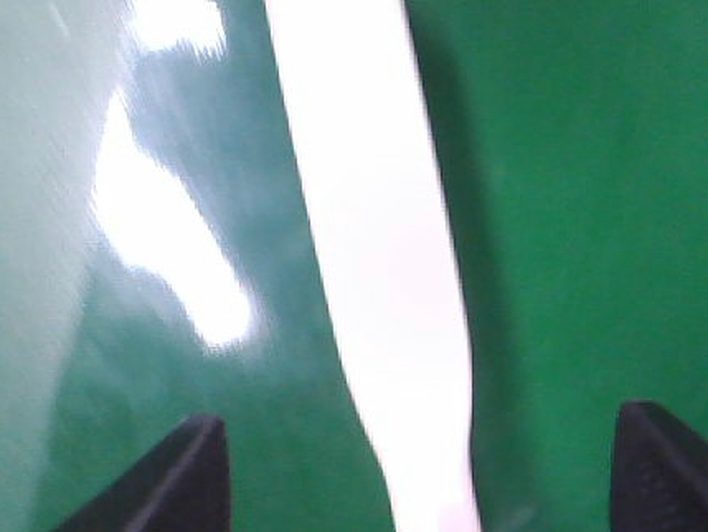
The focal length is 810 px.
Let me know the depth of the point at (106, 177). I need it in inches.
Its depth is about 11.8 inches.
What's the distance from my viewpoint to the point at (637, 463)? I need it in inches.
4.7 inches, roughly.
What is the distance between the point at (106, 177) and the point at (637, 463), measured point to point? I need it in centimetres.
About 23.0 centimetres apart.
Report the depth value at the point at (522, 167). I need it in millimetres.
Depth: 289 millimetres.
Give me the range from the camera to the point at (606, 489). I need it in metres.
About 0.279 metres.
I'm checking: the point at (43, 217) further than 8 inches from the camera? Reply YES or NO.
YES
